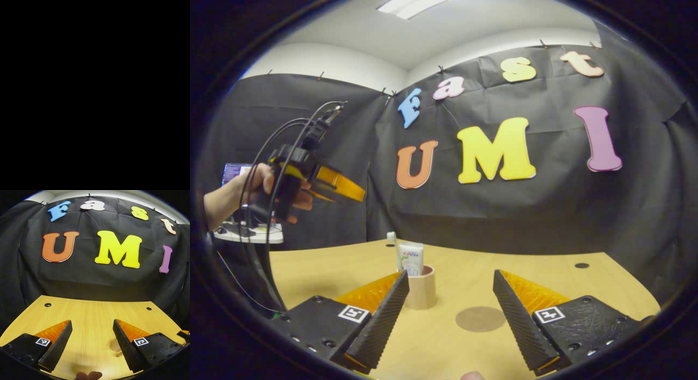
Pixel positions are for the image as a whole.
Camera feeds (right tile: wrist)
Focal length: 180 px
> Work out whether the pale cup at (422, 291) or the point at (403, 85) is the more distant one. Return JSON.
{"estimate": "point at (403, 85)"}
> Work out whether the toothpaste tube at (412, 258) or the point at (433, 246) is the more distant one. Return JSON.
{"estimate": "point at (433, 246)"}
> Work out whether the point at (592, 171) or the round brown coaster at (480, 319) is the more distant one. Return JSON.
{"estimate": "point at (592, 171)"}
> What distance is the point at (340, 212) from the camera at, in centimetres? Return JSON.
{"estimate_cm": 107.7}
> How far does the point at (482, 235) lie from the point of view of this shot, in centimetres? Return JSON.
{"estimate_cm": 68.8}
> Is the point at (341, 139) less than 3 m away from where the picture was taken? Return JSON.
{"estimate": true}
